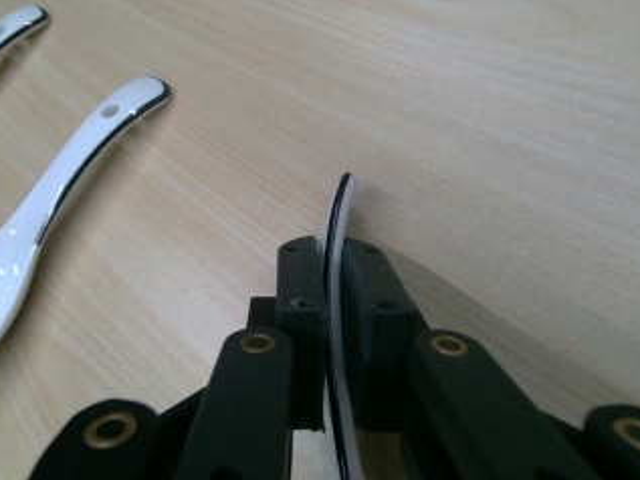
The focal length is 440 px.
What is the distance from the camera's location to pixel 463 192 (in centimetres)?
11.2

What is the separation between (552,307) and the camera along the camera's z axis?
100 mm

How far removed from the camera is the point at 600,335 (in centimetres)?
9.6

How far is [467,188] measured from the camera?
11.2 cm

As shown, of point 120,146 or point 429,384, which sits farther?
point 120,146

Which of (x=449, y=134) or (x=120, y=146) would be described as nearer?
(x=449, y=134)

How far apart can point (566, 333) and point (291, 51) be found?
109 millimetres

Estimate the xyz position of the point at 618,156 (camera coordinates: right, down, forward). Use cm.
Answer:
(6.7, -1.9, 10.4)

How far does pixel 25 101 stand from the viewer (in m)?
0.173

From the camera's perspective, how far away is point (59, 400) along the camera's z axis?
0.129 m

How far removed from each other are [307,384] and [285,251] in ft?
0.096

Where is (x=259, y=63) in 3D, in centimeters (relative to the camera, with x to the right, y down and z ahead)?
(-2.0, -5.8, 14.2)

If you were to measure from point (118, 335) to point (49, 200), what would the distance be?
0.050m

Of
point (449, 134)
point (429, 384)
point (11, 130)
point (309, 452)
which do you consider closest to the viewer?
point (429, 384)

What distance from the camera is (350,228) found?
4.35 inches

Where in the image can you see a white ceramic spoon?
[338, 301]

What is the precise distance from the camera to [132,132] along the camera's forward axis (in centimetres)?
15.0

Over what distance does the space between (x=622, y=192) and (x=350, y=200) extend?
6.1cm
